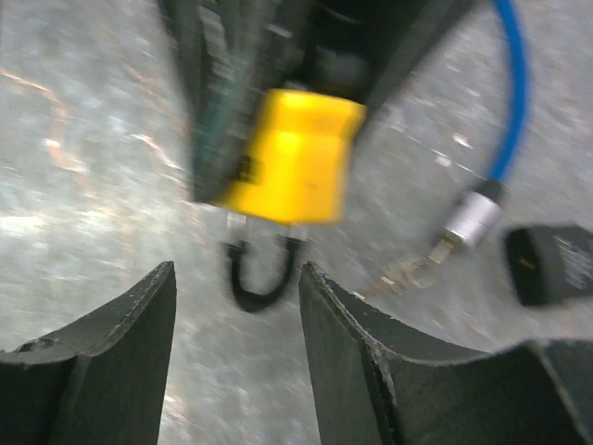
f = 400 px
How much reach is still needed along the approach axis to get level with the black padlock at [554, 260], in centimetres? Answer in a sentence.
The forward distance from the fingertips along the approach axis to the black padlock at [554, 260] is 6.5 cm.

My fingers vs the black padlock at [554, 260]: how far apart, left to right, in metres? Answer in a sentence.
The left/right displacement of the black padlock at [554, 260] relative to the tool tip is 0.206 m right.

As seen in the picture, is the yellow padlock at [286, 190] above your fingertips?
Yep.

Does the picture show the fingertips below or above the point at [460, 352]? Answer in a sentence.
The fingertips appear above the point at [460, 352] in the picture.

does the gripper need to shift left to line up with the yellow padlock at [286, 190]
nope

